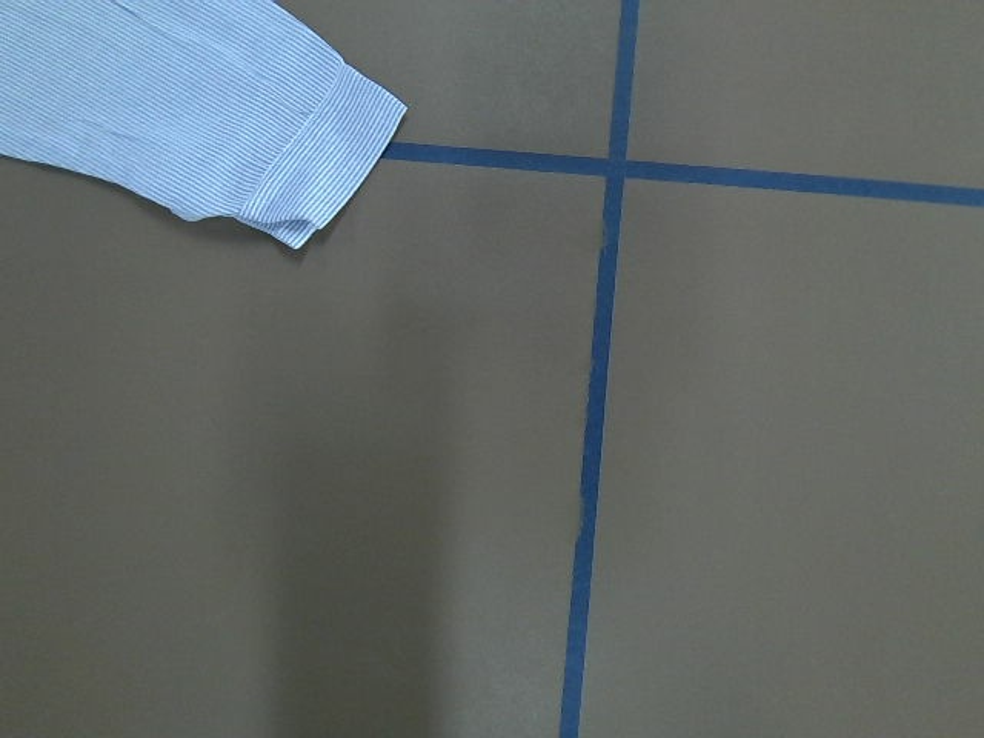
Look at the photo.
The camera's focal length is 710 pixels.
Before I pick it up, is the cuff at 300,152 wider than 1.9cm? Yes
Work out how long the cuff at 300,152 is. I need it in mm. Around 103mm long.
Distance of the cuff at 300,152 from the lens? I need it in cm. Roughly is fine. About 39cm.
